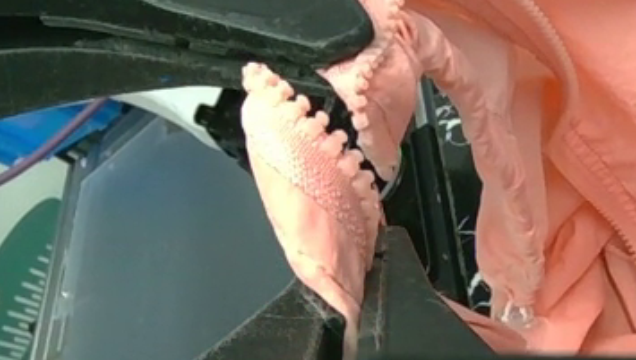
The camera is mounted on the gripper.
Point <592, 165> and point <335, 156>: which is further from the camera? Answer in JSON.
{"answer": "point <592, 165>"}
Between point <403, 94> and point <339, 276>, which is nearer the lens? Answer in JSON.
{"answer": "point <339, 276>"}
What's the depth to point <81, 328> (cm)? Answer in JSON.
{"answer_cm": 85.6}
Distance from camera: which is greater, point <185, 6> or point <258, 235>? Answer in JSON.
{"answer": "point <258, 235>"}
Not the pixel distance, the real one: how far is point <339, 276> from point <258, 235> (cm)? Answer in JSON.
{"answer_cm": 56.5}
